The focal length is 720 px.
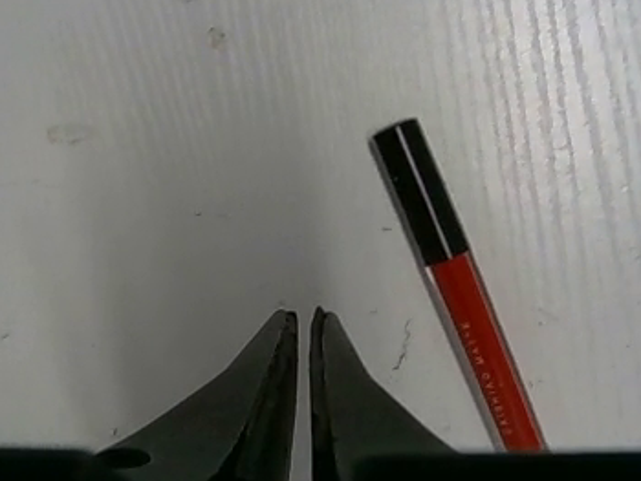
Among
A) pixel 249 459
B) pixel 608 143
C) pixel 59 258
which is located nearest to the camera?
pixel 249 459

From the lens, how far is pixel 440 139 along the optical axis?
0.649ft

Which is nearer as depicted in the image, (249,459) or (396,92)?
(249,459)

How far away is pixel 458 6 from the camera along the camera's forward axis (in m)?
0.192

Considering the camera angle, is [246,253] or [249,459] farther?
[246,253]

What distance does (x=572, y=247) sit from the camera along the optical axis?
198 millimetres

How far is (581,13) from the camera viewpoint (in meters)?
0.188

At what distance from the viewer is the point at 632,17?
18.7 cm

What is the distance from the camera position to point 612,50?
18.9 centimetres

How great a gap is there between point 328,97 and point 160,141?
0.050m

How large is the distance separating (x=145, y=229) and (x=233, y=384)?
0.387 feet

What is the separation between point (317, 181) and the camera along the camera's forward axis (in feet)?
0.667

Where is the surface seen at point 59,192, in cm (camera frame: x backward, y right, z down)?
(-21.2, -7.7, -1.4)

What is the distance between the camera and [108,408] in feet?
0.727

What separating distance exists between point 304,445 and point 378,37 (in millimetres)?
140

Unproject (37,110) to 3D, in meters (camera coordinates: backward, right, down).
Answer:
(-0.209, -0.082, -0.038)

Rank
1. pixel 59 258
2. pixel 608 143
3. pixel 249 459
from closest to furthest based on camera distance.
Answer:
1. pixel 249 459
2. pixel 608 143
3. pixel 59 258

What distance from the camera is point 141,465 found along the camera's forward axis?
7.3 centimetres

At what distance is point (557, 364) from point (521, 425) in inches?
0.80

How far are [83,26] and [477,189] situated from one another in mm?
120

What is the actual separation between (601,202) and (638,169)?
13 millimetres

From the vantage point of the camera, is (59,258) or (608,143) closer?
(608,143)

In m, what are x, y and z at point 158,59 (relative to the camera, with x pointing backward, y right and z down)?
(-0.203, -0.046, -0.051)
